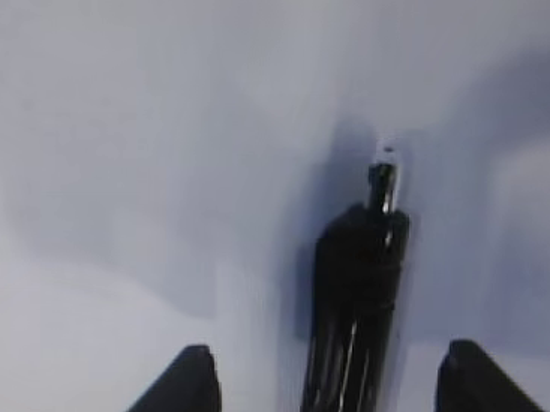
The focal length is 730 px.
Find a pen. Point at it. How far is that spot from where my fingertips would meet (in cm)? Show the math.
Where the fingertips would meet: at (324, 363), depth ~ 12.1 cm
Pen: at (360, 252), depth ~ 12.8 cm
Forward = object depth - fingertip depth = 12.8 - 12.1 = 0.7 cm
Right of the fingertips ~ 0.6 cm
Down from the fingertips ~ -1.8 cm
Distance = sqrt(forward**2 + right**2 + down**2) = sqrt(0.7**2 + 0.6**2 + (-1.8)**2) = 2.0 cm
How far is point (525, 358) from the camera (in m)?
0.144
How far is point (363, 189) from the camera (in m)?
0.133
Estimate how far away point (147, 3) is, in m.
0.123
